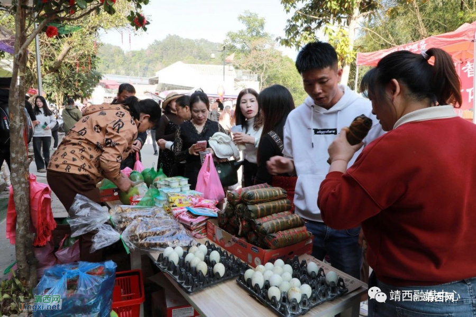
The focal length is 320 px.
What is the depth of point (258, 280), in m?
1.388
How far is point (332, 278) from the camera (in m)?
1.418
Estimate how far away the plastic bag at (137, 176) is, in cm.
321.3
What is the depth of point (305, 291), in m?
1.315
